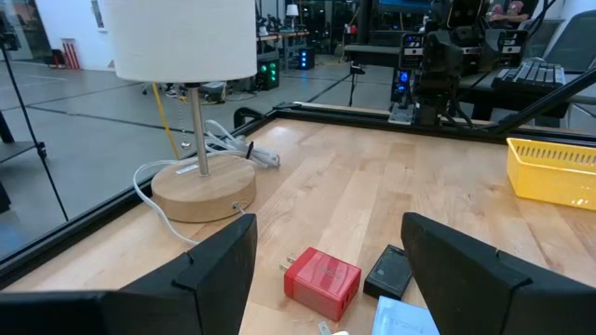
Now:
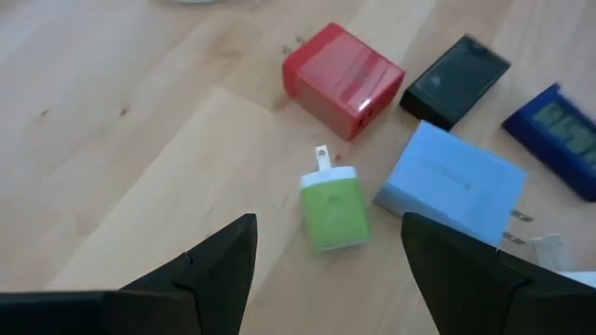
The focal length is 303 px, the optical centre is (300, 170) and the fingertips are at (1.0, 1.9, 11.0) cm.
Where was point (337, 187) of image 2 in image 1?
out of view
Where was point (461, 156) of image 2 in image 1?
[410, 312]
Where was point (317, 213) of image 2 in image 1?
out of view
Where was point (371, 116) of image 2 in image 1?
[347, 301]
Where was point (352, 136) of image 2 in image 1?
[338, 317]
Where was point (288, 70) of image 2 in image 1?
[287, 278]
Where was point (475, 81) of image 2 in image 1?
[404, 269]
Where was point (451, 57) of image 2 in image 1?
[385, 257]
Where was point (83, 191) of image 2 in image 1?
out of view
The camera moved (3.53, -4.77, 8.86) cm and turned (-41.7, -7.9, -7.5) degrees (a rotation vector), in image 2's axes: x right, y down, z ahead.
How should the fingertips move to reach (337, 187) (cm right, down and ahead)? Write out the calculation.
In image 1: out of view, so can't triangulate
Depth by eye ≈ 14.0 cm
Right of the camera = (x - centre x) * depth / focal length = (337 - 300) * 14.0 / 303 = 1.7 cm
Down from the camera = (y - centre y) * depth / focal length = (187 - 170) * 14.0 / 303 = 0.8 cm
From the fingertips = (right, down, depth) - fingertips = (1.7, 0.8, 14.0) - (1.0, 1.9, 11.0) = (0.7, -1.1, 3.0) cm
If I closed now, would that point be between the fingertips? no
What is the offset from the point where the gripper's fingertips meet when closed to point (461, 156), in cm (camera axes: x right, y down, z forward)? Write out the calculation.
In image 1: (410, 312)
Lens distortion: small
Corrected for the turn = (410, 312) rotated by (41.7, 7.9, 7.5) degrees = (446, 97)
Shift in y = 97 - 156 = -59 px
Pixels from centre = 97 - 170 = -73 px
Depth = (focal length * move down - pixels from centre * move ahead) / shift = (303 * (-4.77) - (-73) * 8.86) / (-59) = (-1445.31 - (-646.78)) / (-59) = -798.53 / (-59) = 13.5 cm
Right of the camera = (x - centre x) * depth / focal length = (461 - 300) * 13.5 / 303 = 7.2 cm
Down from the camera = (y - centre y) * depth / focal length = (156 - 170) * 13.5 / 303 = -0.6 cm
From the fingertips = (right, down, depth) - fingertips = (7.2, -0.6, 13.5) - (1.0, 1.9, 11.0) = (6.2, -2.5, 2.5) cm
If I closed now, would that point be between the fingertips? no
